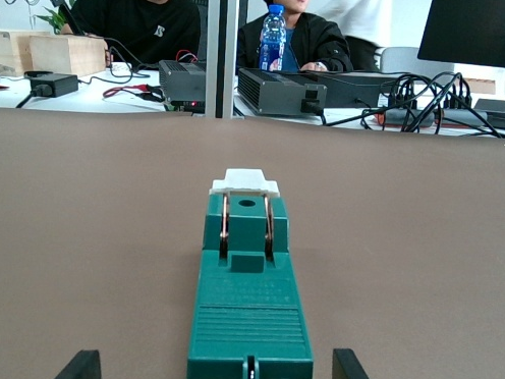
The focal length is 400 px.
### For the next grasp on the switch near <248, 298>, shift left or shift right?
right

